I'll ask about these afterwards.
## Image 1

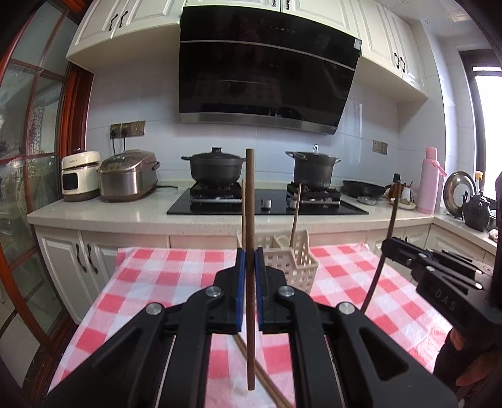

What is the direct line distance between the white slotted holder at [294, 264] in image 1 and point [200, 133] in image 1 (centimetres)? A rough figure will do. 95 cm.
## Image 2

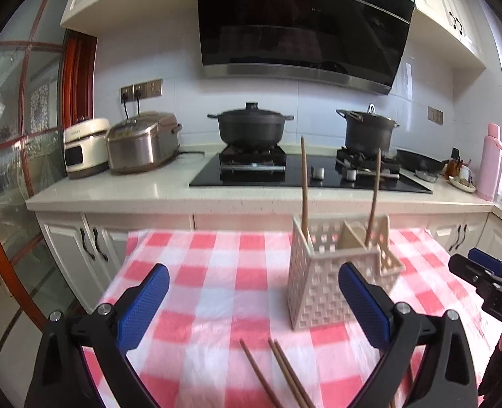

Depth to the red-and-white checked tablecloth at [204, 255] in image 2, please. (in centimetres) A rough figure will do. 41 cm.
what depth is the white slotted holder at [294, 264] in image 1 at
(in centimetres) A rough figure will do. 32 cm.
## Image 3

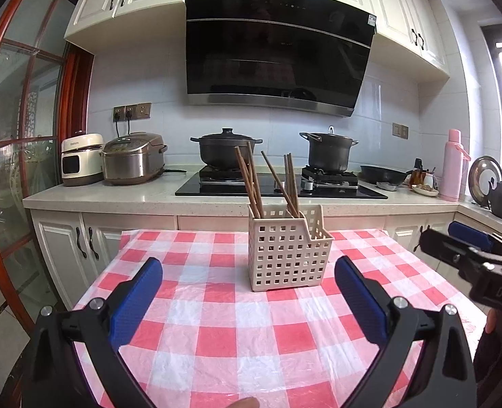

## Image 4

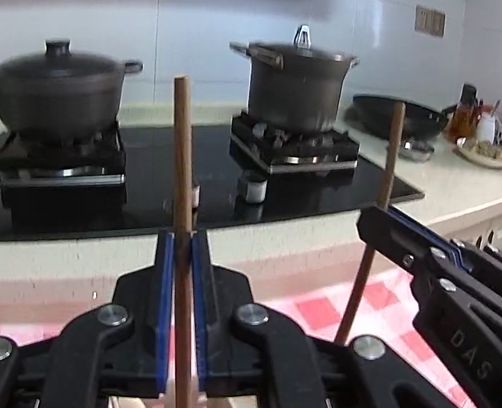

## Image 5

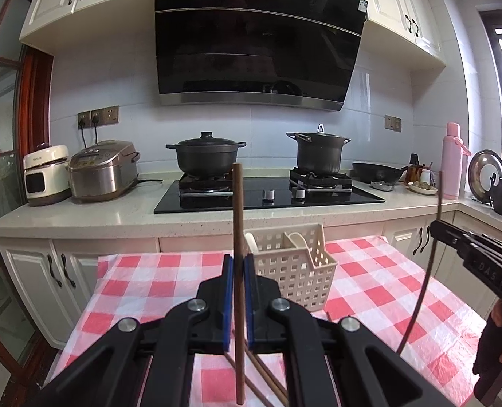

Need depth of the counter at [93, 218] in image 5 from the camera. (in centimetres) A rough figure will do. 55 cm.
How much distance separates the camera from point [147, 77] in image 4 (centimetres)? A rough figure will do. 87 cm.
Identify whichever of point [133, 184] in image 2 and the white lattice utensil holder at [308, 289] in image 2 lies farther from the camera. Point [133, 184] in image 2.
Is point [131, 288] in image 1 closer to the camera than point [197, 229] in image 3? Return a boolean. True
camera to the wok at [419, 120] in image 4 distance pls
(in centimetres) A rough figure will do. 96 cm.
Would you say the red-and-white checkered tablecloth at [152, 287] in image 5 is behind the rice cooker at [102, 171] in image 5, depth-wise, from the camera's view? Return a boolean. False
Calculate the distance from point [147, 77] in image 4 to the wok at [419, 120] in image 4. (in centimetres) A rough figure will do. 75 cm.
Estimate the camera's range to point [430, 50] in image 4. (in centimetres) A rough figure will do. 121 cm.
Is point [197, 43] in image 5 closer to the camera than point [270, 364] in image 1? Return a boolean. False
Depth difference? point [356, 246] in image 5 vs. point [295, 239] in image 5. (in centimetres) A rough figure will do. 22 cm.
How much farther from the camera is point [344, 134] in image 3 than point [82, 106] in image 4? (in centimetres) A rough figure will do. 64 cm.
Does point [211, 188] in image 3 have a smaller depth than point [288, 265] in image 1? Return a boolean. False
